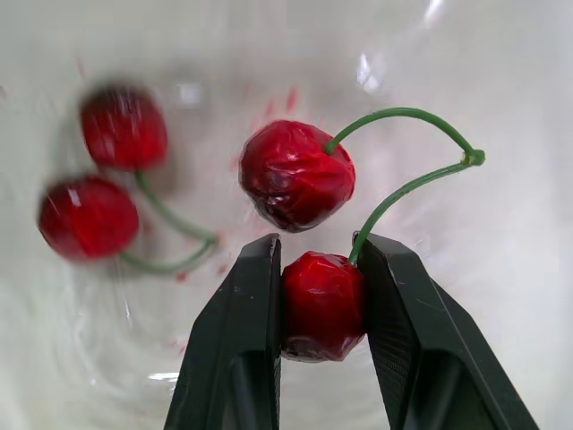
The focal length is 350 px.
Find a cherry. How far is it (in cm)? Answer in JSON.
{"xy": [88, 221], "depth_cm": 11.4}
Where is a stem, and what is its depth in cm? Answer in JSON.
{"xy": [177, 223], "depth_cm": 13.9}
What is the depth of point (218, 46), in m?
0.136
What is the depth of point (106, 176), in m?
0.131
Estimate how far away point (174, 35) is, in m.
0.134
